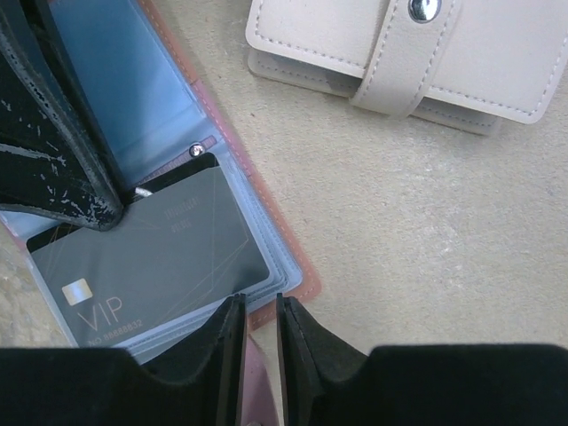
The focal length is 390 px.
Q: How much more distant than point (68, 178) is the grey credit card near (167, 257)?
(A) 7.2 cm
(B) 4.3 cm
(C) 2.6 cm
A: (C) 2.6 cm
